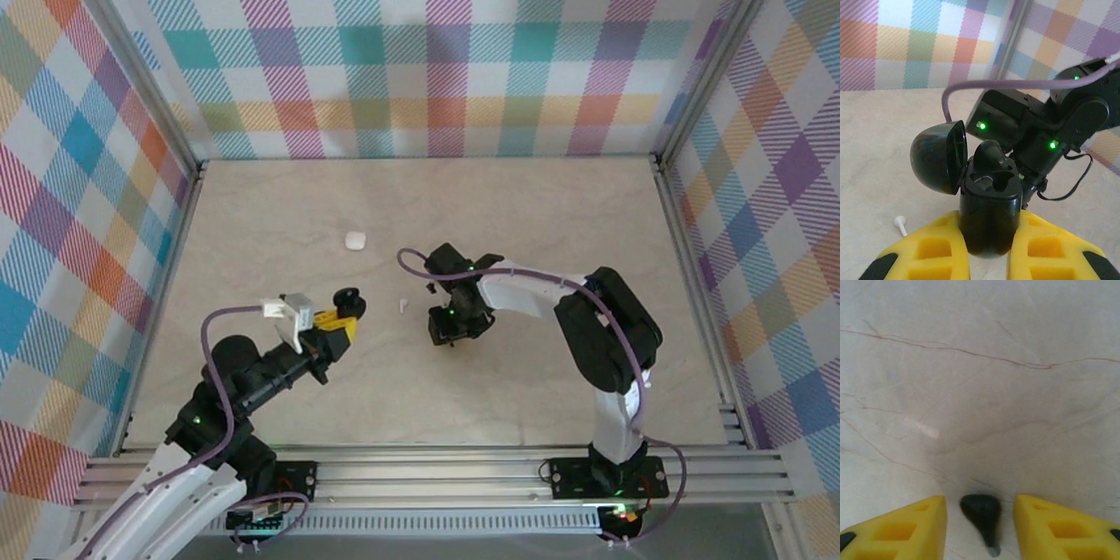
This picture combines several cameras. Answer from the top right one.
camera range to point 1036,10 = 0.83 meters
distance from the black charging case located at 987,201 to the white earbud located at 900,224 = 0.31 meters
camera range to the black charging case located at 987,201 = 0.07 meters
the white earbud located at 900,224 depth estimate = 0.33 meters
